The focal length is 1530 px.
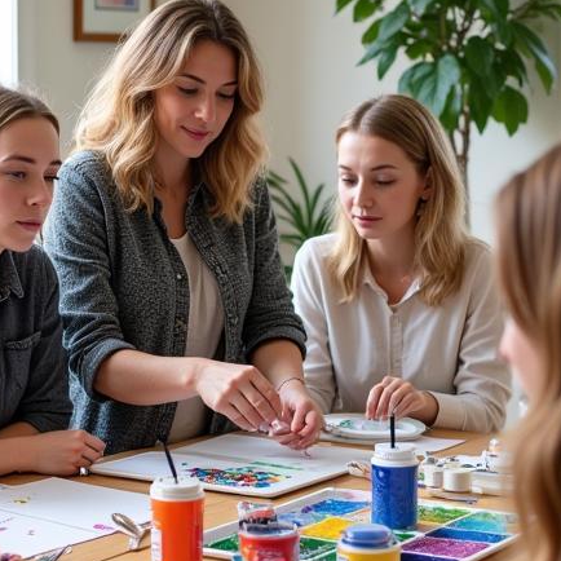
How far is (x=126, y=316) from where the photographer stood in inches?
113

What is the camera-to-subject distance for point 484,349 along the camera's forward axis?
309 centimetres

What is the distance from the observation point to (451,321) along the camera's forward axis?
10.2 ft

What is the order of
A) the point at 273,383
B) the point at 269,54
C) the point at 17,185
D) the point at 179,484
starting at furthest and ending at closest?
the point at 269,54
the point at 273,383
the point at 17,185
the point at 179,484

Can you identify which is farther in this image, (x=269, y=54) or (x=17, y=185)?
(x=269, y=54)

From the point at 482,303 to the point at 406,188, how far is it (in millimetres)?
281

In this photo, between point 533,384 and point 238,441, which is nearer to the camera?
point 533,384

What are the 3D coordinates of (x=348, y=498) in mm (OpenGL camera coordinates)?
(103, -329, -2301)

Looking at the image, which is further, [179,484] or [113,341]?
[113,341]

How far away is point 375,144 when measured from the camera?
3.11 m

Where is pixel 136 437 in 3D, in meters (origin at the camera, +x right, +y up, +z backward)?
(-0.27, -0.29, -2.84)

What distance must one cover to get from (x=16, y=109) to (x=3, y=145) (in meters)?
0.08

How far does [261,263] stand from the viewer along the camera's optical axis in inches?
123

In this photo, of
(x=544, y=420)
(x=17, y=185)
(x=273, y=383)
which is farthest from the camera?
(x=273, y=383)

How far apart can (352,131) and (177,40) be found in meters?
0.47

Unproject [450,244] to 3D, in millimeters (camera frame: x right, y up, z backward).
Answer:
(348, 72, -3165)

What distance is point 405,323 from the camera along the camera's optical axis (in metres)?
3.15

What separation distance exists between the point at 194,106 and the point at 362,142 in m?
0.41

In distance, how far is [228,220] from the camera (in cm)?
304

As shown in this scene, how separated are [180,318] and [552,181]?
6.04 ft

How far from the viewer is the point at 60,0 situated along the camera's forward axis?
188 inches

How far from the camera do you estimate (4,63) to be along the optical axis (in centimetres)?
462

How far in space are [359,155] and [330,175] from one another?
2008mm
